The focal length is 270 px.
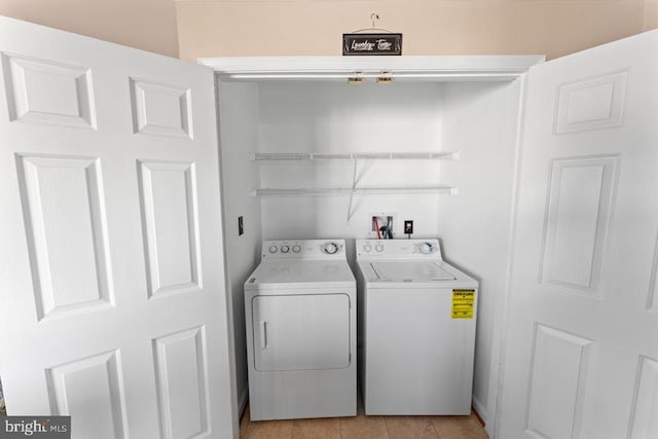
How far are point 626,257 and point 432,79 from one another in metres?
1.12

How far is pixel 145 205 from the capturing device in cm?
110

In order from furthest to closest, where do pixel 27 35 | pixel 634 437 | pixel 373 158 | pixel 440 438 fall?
pixel 373 158, pixel 440 438, pixel 634 437, pixel 27 35

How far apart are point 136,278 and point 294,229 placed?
134cm

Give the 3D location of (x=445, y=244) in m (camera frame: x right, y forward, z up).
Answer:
(0.96, 2.20, -0.20)

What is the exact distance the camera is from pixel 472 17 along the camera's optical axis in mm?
1274

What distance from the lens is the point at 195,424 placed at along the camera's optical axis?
131 cm

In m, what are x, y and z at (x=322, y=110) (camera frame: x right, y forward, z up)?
(-0.06, 2.21, 0.90)

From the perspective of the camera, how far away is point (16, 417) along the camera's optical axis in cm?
89

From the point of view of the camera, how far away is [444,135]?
2.19 m

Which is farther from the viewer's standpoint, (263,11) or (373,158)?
(373,158)

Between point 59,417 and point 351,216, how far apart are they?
6.35ft

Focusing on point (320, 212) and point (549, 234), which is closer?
point (549, 234)

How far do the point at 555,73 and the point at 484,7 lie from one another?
0.45 meters

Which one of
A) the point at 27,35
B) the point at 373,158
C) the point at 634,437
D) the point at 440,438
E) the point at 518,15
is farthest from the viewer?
the point at 373,158

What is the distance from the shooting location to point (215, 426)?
1376 millimetres

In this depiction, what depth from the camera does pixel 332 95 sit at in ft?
7.21

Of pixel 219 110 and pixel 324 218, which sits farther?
pixel 324 218

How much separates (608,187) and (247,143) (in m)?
1.95

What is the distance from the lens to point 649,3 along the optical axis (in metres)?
1.26

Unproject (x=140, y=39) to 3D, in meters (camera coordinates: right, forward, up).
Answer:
(-0.89, 1.26, 0.85)

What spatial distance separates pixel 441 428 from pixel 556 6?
7.84 ft

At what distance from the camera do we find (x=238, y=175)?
1727mm
